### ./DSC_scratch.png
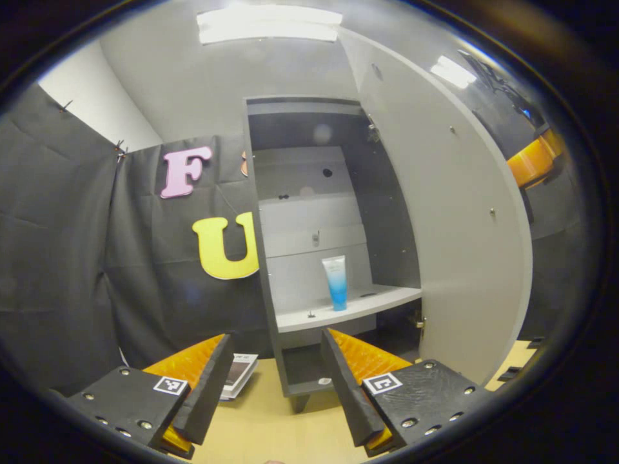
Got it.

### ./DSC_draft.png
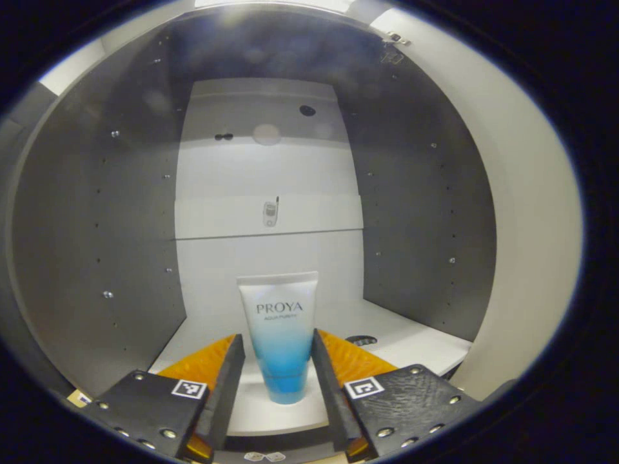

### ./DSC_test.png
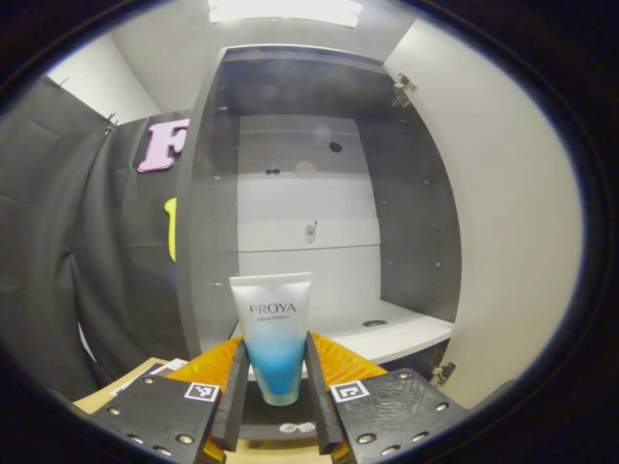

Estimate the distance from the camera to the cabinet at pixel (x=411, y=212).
40.1 cm
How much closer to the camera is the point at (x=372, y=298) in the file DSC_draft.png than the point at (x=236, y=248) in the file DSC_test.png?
6.0 cm
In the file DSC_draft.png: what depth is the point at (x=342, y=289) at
43.0 cm
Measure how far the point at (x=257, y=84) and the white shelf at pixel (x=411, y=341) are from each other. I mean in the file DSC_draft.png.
69.4 cm
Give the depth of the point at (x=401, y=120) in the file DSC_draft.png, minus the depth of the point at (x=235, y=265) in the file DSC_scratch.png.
-62.0 cm
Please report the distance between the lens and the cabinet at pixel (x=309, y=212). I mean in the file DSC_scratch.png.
77.2 cm
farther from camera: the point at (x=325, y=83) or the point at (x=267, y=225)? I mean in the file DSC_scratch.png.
the point at (x=325, y=83)
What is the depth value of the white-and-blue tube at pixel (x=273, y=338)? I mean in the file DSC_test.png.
11.1 cm
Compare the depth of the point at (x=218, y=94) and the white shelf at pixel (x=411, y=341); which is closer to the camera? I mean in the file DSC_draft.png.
the white shelf at pixel (x=411, y=341)
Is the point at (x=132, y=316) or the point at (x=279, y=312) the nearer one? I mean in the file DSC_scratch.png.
the point at (x=279, y=312)
